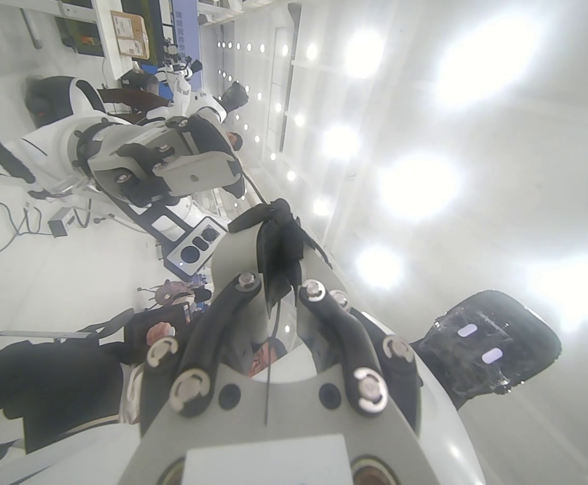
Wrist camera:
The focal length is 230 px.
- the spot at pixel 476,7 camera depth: 269.4 centimetres
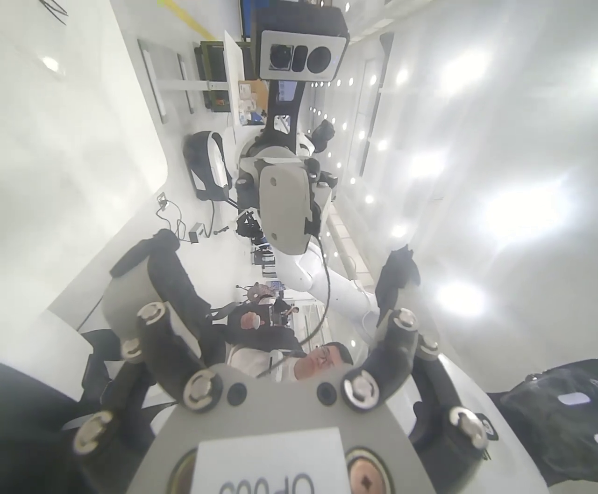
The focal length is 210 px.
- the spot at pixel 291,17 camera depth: 13.7 centimetres
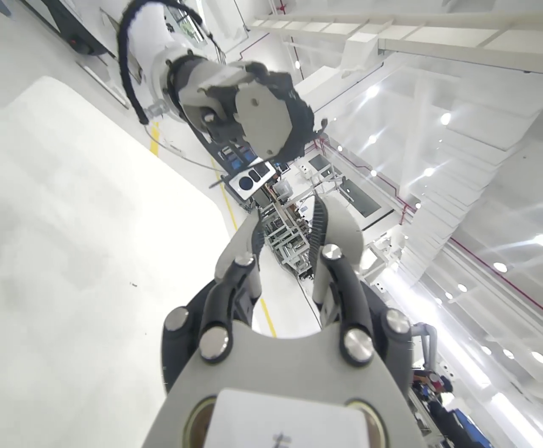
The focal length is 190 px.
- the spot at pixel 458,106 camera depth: 298.8 centimetres
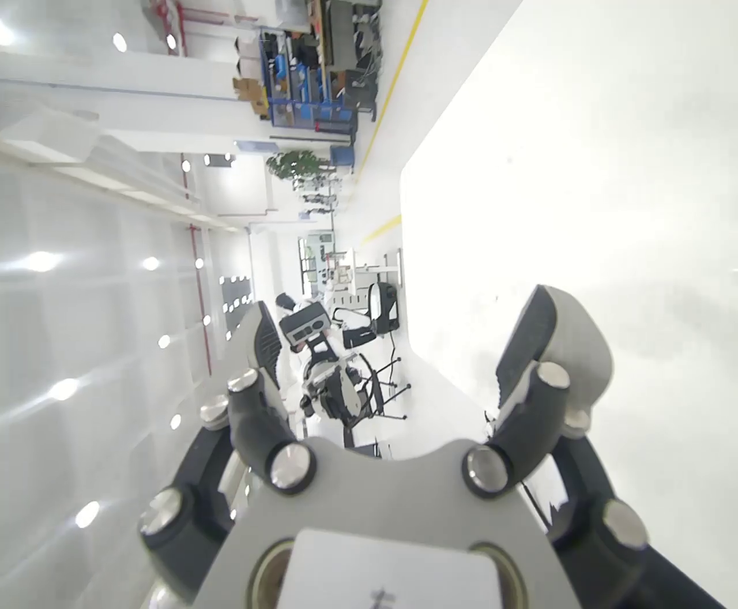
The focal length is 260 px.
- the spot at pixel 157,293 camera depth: 506.8 centimetres
